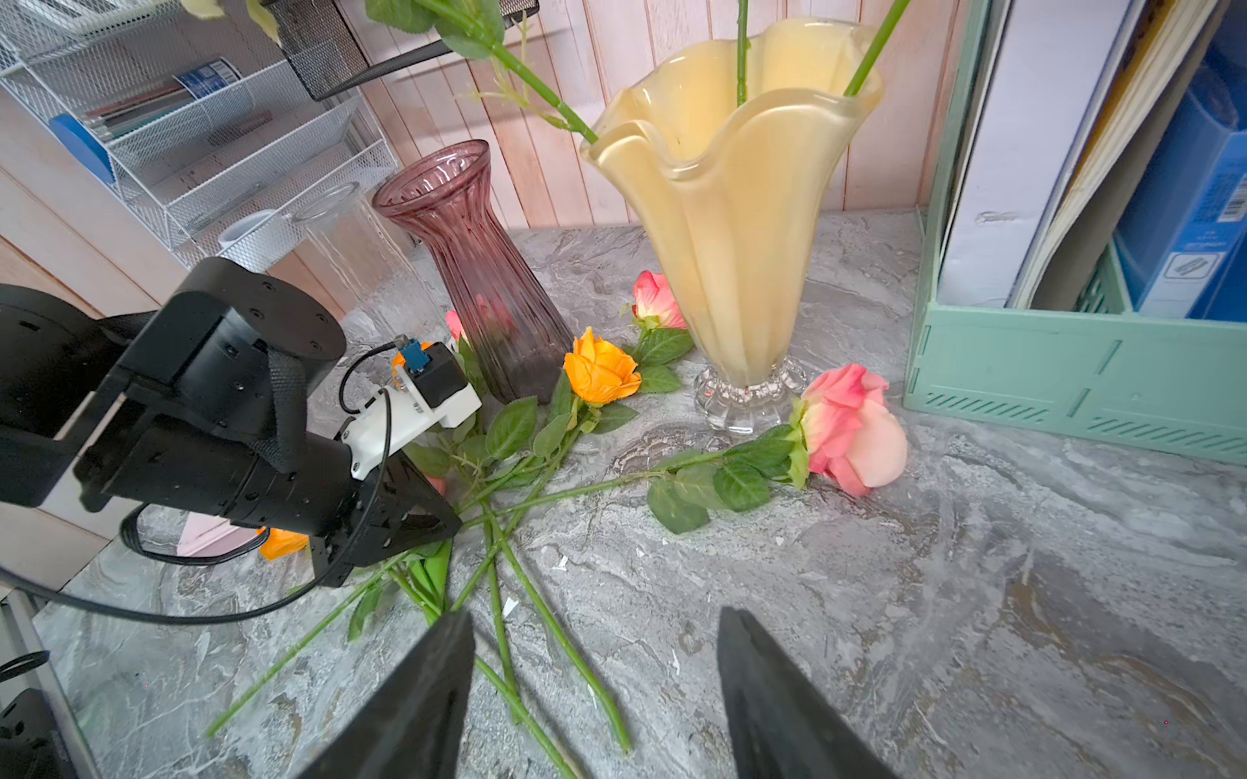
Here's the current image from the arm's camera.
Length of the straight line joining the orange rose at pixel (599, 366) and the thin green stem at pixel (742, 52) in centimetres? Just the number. 22.2
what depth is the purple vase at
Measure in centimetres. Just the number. 30.8
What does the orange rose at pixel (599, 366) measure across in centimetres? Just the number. 6.4
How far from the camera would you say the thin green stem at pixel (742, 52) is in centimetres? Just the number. 26.0
